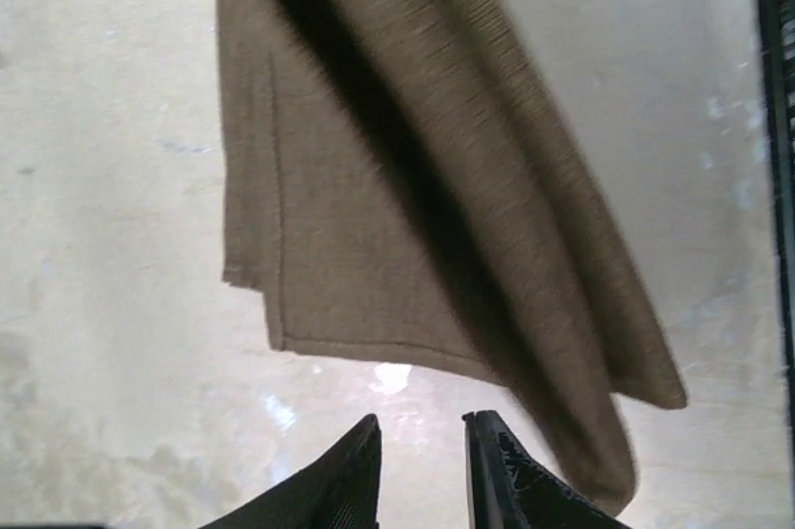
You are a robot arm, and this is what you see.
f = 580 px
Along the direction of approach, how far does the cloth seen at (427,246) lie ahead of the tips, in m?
0.127 m
